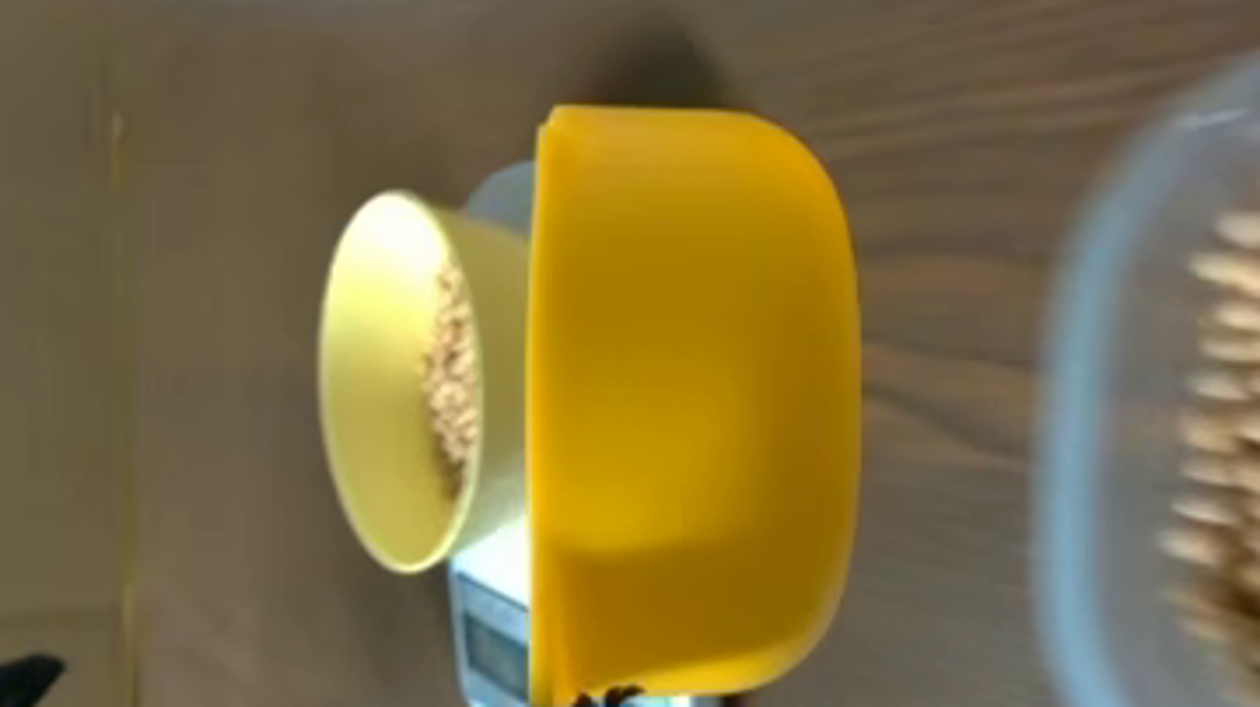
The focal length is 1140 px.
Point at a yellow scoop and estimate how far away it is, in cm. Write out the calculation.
Location: (691, 323)
Edge pixels: (693, 113), (693, 691)
Apparent size = 691 - 113 = 578 px
Physical size ≈ 5.9 cm
Distance = focal length × physical size / apparent size = 1140 × 5.9 / 578 = 11.6 cm
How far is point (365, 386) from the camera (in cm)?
41.3
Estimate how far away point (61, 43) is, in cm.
103.5
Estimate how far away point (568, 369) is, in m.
0.11
